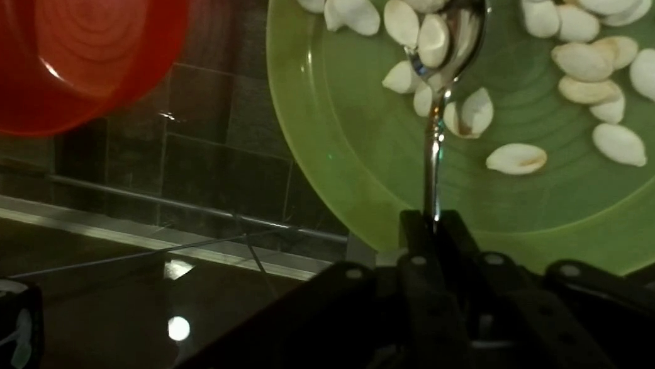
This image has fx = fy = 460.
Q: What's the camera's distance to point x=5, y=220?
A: ~113.2 cm.
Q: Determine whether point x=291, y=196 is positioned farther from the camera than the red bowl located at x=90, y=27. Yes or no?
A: Yes.
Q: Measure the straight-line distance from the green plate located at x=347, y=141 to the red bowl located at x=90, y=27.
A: ~13.2 cm.
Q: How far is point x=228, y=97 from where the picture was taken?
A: ~103.1 cm.
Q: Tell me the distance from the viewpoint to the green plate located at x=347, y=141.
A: ~20.4 cm.
